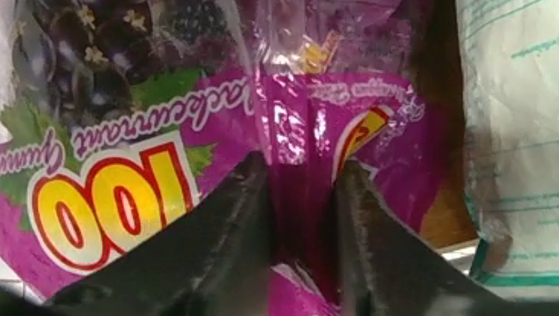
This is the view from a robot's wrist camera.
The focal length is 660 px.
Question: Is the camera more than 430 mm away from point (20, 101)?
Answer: Nope.

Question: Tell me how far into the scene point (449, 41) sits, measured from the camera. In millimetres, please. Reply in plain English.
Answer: About 145 mm from the camera.

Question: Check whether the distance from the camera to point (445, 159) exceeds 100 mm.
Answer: Yep.

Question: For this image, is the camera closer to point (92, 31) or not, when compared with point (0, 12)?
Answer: Yep.

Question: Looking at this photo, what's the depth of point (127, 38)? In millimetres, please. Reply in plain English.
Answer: Point (127, 38) sits about 152 mm away.

